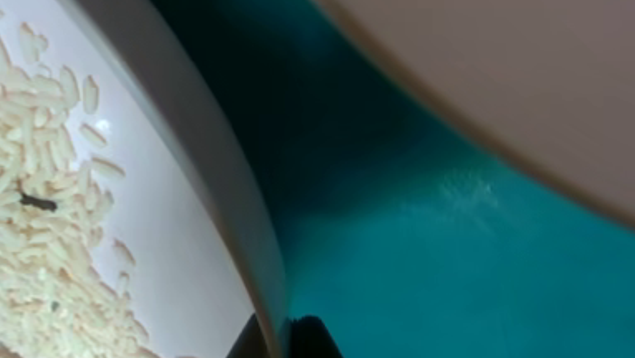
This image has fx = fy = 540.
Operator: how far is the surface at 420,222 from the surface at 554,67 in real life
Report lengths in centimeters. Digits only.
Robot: 3.8
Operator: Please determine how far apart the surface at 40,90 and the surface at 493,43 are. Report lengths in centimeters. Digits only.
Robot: 8.5
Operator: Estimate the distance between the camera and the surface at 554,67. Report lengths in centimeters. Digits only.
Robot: 8.2
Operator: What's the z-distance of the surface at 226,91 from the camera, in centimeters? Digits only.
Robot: 10.1
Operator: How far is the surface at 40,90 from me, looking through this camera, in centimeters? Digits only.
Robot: 10.4
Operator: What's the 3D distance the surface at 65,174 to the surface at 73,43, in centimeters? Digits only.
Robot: 3.2
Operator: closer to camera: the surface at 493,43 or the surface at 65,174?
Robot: surface at 493,43
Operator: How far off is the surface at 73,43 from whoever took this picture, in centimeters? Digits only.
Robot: 9.6
